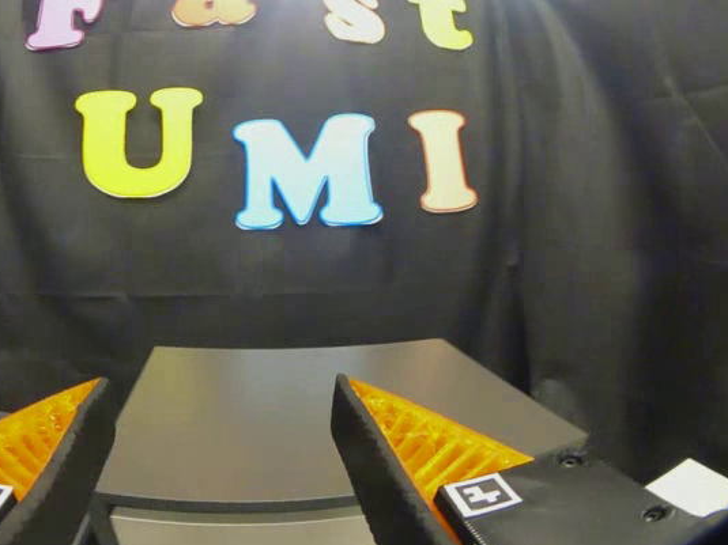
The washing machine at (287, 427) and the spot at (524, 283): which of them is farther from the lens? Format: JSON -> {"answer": "spot at (524, 283)"}
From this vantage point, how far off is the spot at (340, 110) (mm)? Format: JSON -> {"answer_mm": 1061}
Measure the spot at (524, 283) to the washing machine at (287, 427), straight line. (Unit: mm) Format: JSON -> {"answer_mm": 907}
